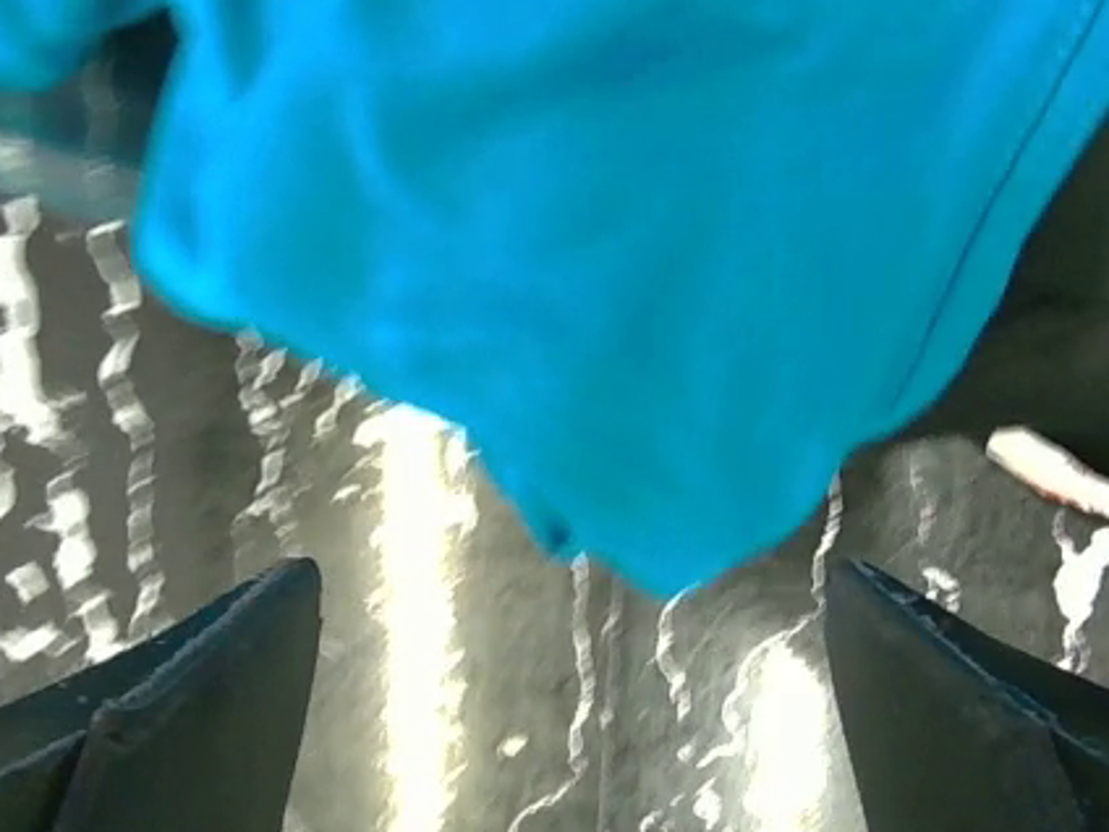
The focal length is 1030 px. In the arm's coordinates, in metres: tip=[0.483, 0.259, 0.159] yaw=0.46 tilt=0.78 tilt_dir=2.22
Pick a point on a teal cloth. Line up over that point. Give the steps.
Teal cloth: at (642, 142)
Spot straight below the gripper: (599, 548)
Offset right in the image: about 0.010 m
Offset up in the image: about 0.064 m
Image right, in the arm's axes = (cos(yaw), sin(yaw)) = (cos(0.46), sin(0.46)) = (0.896, 0.444)
Image up, in the arm's axes = (-sin(yaw), cos(yaw)) = (-0.444, 0.896)
Move = offset right * image right + offset up * image up = 0.010 * (0.896, 0.444) + 0.064 * (-0.444, 0.896) = (-0.019, 0.062) m
New position = tip + move = (0.483, 0.259) + (-0.019, 0.062) = (0.464, 0.321) m
Length of the move = sqrt((-0.019)^2 + 0.062^2) = 0.065 m
Lined up to begin with (within 0.02 m)? 0.065 >= 0.02, so no
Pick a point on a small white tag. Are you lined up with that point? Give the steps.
Small white tag: at (1037, 461)
Spot straight below the gripper: (599, 548)
Offset right in the image: about 0.077 m
Offset up in the image: about 0.013 m
Image right, in the arm's axes = (cos(yaw), sin(yaw)) = (cos(0.46), sin(0.46)) = (0.896, 0.444)
Image up, in the arm's axes = (-sin(yaw), cos(yaw)) = (-0.444, 0.896)
Move = offset right * image right + offset up * image up = 0.077 * (0.896, 0.444) + 0.013 * (-0.444, 0.896) = (0.063, 0.046) m
New position = tip + move = (0.483, 0.259) + (0.063, 0.046) = (0.546, 0.305) m
Length of the move = sqrt(0.063^2 + 0.046^2) = 0.078 m
Lined up (within 0.02 m)? 0.078 >= 0.02, so no
